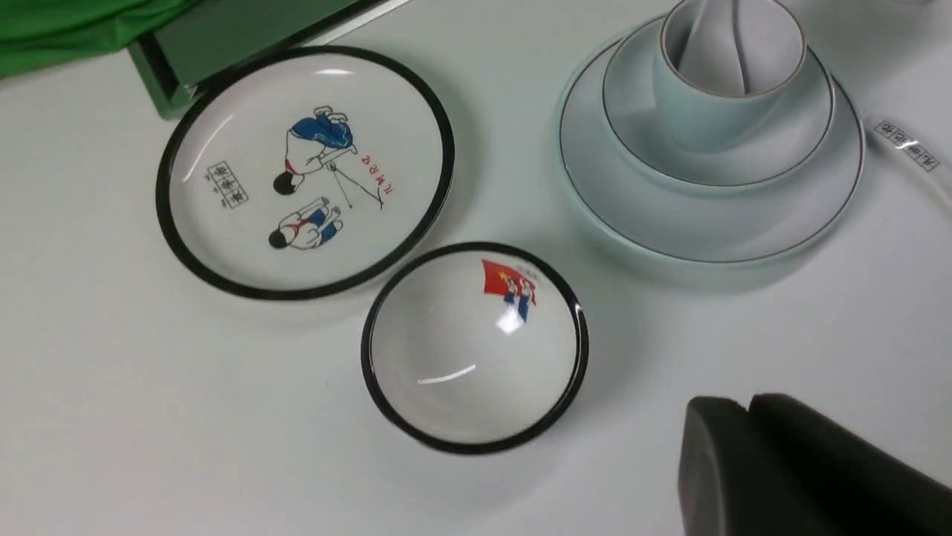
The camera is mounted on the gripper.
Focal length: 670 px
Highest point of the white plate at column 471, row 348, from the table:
2 in
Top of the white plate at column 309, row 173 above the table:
1 in
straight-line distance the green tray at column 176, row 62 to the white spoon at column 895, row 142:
19 in
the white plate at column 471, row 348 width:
4 in
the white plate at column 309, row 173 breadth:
7 in
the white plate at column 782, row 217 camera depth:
16 in
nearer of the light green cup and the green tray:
the light green cup
